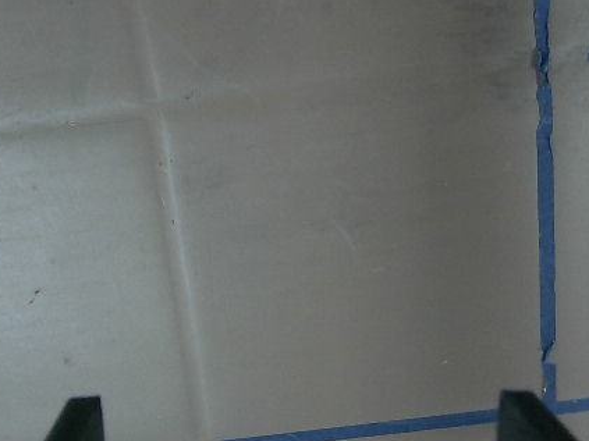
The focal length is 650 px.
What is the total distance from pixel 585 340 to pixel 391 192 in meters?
0.168

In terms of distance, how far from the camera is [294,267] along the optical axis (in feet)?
1.395

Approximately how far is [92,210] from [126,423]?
0.152 m

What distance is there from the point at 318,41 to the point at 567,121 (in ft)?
0.537

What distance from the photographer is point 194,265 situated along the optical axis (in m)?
0.420

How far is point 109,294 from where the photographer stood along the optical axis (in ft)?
1.381

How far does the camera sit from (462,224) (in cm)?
42.5

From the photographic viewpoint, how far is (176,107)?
392 mm

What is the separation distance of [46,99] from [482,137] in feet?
0.891

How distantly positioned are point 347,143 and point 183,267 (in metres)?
0.132

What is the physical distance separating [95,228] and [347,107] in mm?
177

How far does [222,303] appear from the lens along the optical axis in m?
0.428

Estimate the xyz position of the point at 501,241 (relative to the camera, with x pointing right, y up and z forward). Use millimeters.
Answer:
(134, -13, 430)

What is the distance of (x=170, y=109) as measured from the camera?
1.285ft

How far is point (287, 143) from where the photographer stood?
0.403 metres

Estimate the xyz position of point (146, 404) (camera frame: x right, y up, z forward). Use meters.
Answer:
(-0.101, -0.125, 0.444)

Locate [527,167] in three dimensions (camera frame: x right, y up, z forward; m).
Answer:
(0.146, 0.034, 0.418)

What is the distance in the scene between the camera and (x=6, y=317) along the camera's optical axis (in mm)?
420
